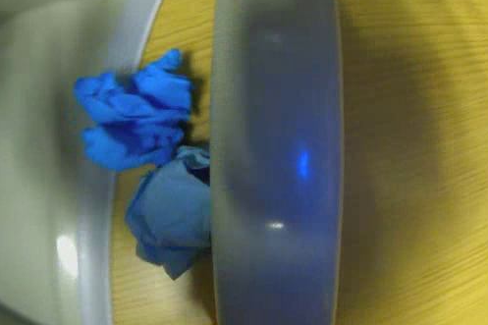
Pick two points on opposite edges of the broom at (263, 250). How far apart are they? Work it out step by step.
Real size ≈ 3.4 cm
Endpoints: (213, 250), (339, 250)
Apparent size = 339 - 213 = 126 px
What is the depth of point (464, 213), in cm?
13.2
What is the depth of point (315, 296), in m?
0.081
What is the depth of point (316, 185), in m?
0.076
